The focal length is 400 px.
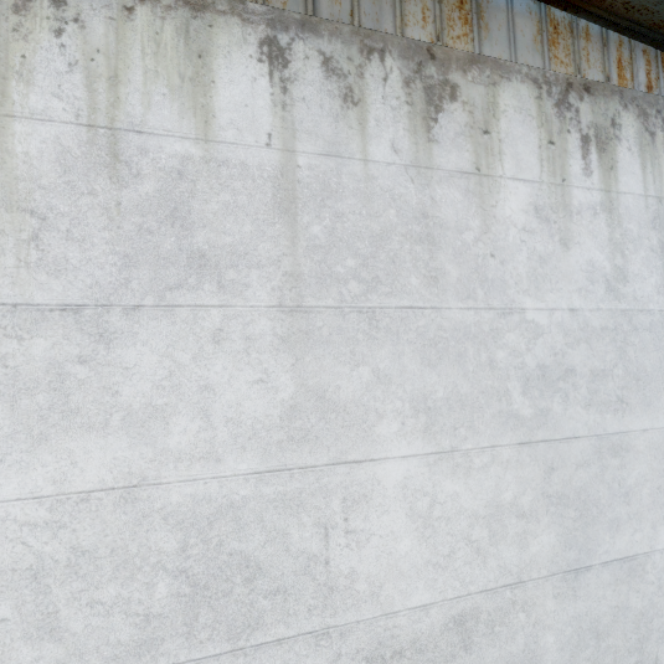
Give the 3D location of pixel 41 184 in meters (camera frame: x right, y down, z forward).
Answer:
(-2.13, -1.08, 3.08)

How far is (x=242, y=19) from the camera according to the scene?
3.64 m

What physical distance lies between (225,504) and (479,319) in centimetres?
286

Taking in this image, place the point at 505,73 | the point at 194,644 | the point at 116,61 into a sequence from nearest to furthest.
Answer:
the point at 194,644 → the point at 116,61 → the point at 505,73

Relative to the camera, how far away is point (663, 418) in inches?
172

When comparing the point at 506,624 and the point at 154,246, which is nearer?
the point at 154,246

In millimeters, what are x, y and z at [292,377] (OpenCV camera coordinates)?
(-329, 398, 3366)

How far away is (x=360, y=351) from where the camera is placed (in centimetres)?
355

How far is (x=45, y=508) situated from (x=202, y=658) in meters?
1.62

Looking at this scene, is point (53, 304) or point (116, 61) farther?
point (116, 61)

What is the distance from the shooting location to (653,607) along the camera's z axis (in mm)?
4044

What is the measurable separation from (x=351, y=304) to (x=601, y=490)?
336 cm

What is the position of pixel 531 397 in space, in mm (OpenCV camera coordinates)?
(2054, 681, 3957)

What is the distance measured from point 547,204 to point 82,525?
5.18 m

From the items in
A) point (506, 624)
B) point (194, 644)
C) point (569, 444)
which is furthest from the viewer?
point (569, 444)

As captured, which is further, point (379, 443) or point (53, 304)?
point (379, 443)

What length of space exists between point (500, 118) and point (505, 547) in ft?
14.4

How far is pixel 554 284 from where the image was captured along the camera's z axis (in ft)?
13.7

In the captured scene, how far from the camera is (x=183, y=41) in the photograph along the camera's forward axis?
3.48 meters

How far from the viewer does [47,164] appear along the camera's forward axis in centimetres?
311

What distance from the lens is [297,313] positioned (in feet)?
11.3

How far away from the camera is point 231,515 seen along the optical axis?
311 centimetres

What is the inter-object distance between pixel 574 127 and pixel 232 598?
5.82m
